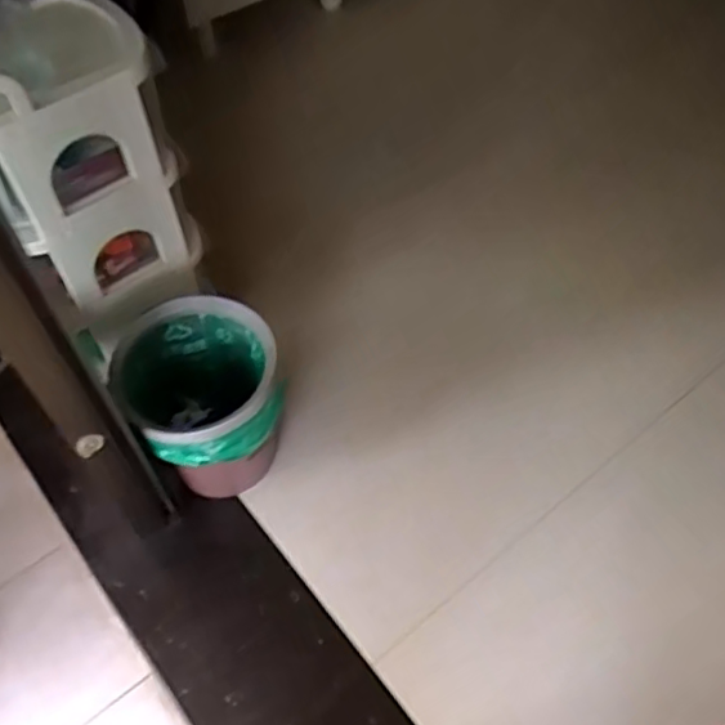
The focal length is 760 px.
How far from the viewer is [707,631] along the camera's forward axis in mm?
1342

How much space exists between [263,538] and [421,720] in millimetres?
411

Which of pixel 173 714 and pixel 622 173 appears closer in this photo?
pixel 173 714

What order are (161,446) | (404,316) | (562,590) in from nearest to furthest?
(161,446) < (562,590) < (404,316)

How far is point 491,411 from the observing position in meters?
1.576

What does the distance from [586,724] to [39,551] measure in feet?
3.340

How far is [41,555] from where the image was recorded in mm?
1411

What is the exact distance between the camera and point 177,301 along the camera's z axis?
1.275 m

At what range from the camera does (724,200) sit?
2.165 m

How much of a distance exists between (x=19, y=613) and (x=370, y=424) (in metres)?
0.736

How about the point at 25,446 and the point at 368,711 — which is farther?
the point at 25,446

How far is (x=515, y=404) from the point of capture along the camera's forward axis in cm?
157.3

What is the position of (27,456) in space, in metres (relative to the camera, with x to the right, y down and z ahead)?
(-0.688, 0.193, 1.557)

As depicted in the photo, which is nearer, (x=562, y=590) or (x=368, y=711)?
(x=368, y=711)

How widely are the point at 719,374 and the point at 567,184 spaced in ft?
3.077

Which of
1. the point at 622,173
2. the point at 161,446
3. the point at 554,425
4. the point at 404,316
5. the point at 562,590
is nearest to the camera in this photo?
the point at 161,446

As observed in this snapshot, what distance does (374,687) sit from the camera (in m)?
1.229

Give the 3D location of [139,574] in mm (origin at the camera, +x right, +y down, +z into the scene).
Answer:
(-403, 384, 1368)

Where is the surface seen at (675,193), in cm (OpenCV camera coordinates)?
(93.1, -50.2, 224.3)

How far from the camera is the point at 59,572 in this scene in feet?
4.596

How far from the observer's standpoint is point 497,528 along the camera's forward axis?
1.387m

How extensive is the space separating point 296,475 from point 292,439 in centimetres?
7.6

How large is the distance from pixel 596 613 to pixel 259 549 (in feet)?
2.008
